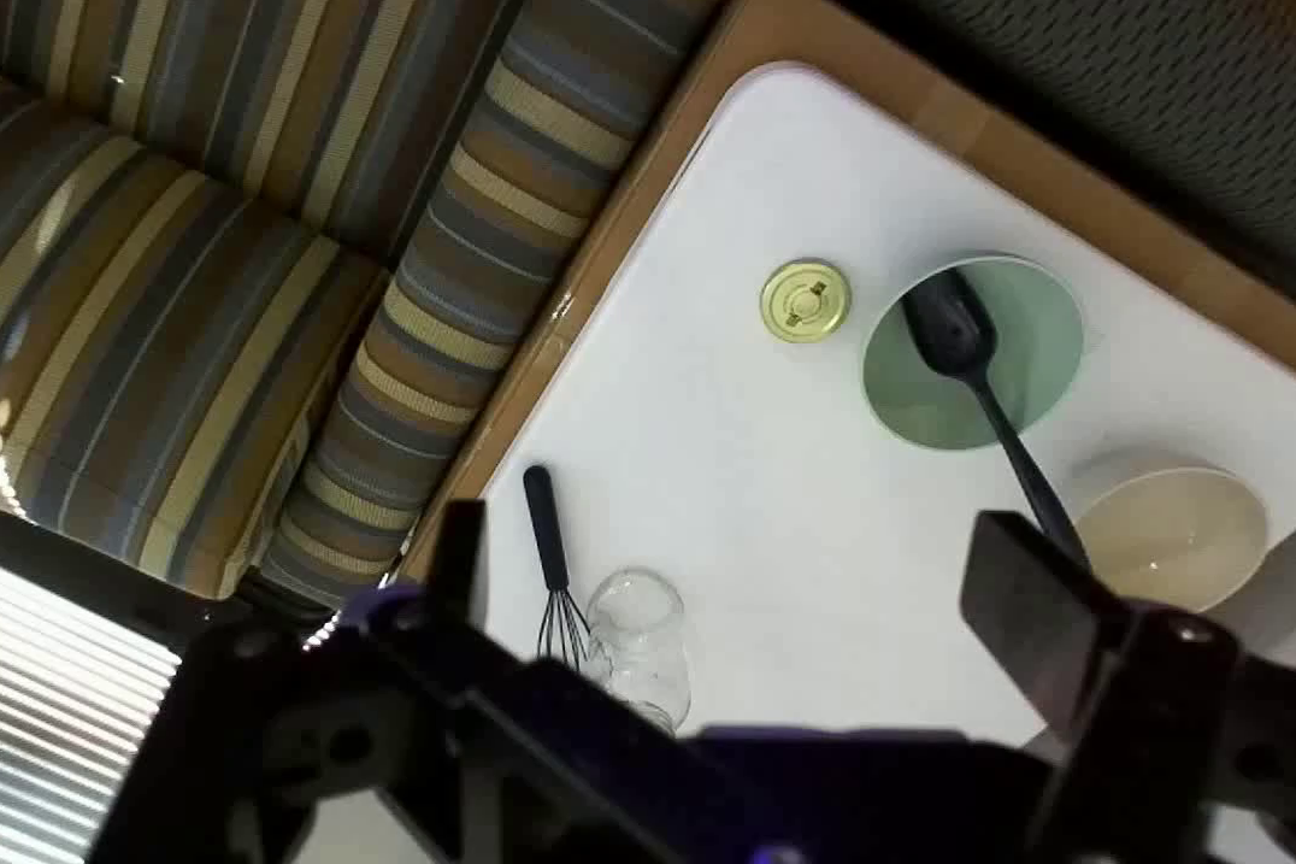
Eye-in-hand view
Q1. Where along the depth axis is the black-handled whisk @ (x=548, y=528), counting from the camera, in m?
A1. Looks like 0.798 m.

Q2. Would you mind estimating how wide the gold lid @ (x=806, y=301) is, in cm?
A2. The gold lid @ (x=806, y=301): about 6.9 cm.

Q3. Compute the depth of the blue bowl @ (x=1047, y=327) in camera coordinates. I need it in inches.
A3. Approximately 25.2 in.

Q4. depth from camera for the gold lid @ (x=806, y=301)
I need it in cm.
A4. 68.2 cm or so.

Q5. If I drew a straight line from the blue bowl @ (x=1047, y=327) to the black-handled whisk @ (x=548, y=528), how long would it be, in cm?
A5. Best guess: 43.0 cm.

